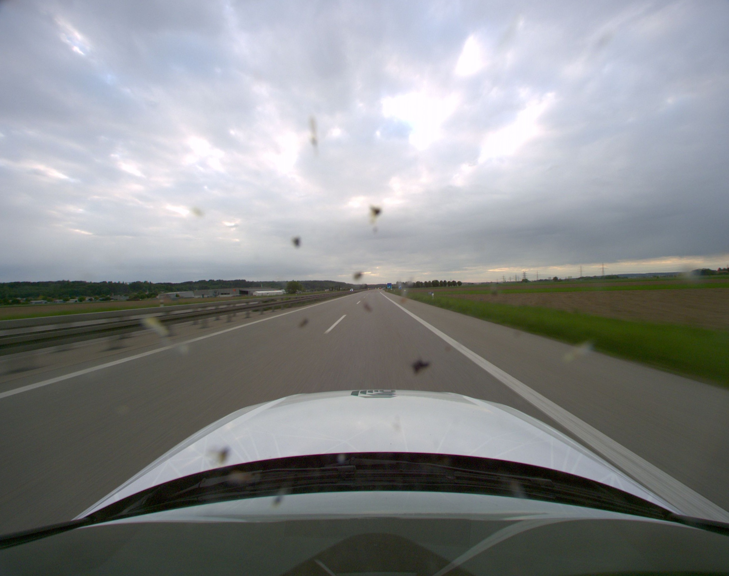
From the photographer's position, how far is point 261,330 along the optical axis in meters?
10.1

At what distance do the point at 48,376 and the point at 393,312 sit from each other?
14.1 meters

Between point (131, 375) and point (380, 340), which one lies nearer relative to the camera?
point (131, 375)

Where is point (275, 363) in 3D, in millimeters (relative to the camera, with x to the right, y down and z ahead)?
(-1907, 1533, 5522)

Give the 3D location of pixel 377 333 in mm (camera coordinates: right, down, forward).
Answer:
(252, 1544, 8994)

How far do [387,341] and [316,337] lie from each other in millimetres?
2223

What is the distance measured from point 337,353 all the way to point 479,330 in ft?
17.9

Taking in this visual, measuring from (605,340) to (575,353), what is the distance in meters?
1.41

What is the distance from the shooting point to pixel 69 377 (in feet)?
15.6

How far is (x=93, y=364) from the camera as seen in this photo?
18.3ft

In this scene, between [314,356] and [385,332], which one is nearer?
[314,356]

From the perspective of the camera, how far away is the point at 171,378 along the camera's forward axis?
15.4ft

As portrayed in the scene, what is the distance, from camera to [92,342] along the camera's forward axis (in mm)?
9454

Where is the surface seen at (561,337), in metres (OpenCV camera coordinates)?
(5.54, 1.47, 7.88)

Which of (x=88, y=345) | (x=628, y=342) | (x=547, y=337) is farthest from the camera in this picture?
(x=88, y=345)

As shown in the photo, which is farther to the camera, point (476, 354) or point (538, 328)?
point (538, 328)

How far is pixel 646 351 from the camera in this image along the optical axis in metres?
5.61

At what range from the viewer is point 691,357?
4934 mm

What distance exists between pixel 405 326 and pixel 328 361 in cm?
524

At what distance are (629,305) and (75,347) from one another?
127 ft

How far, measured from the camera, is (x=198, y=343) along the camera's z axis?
7575 mm

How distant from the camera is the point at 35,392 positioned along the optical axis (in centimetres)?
407

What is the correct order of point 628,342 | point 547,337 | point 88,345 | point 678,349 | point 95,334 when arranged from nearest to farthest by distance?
point 678,349, point 628,342, point 95,334, point 547,337, point 88,345
